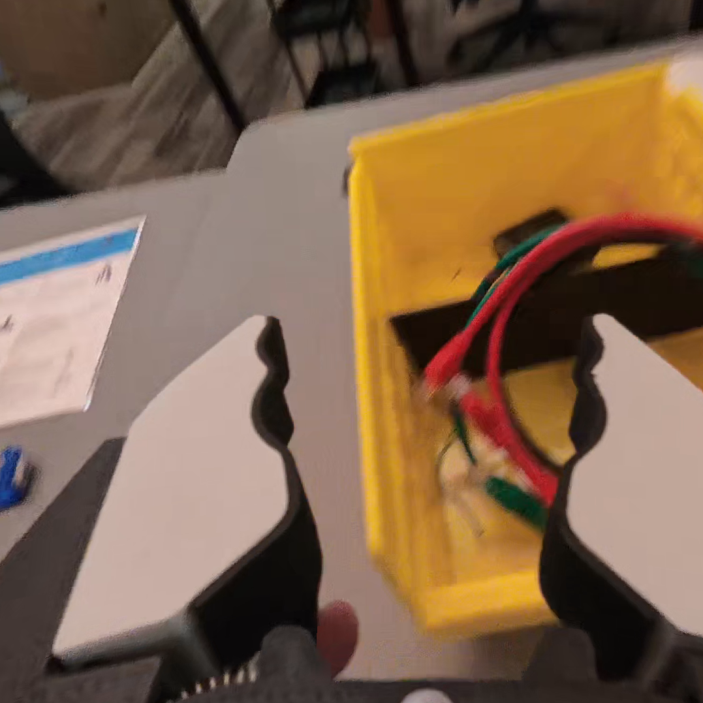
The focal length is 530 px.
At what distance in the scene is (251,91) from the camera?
2605mm

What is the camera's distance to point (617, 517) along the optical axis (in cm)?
6.8

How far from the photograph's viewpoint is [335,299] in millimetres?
419

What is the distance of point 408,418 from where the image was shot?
0.265m

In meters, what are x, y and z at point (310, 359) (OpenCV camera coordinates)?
(-0.027, 0.006, 0.388)

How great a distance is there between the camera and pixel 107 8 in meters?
3.001

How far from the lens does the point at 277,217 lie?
1.704 ft

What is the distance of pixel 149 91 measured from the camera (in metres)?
2.963

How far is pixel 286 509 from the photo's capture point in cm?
7.6

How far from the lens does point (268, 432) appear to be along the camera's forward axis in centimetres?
9.8
